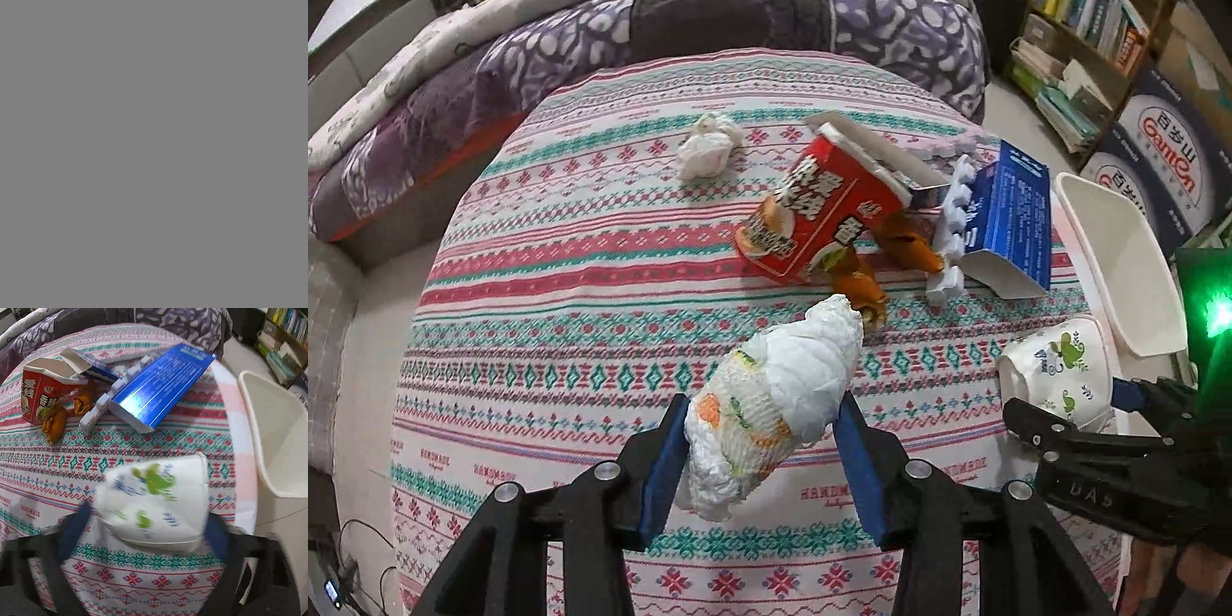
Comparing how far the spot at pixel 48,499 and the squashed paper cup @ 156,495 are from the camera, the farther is the spot at pixel 48,499.
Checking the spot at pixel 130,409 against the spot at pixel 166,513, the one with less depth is the spot at pixel 166,513.
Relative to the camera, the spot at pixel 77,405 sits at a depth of 13 centimeters.
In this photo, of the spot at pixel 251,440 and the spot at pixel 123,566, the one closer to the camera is the spot at pixel 123,566.
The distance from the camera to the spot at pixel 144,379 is 13 centimeters.
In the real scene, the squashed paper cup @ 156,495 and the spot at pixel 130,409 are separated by 7 centimeters, point to point.
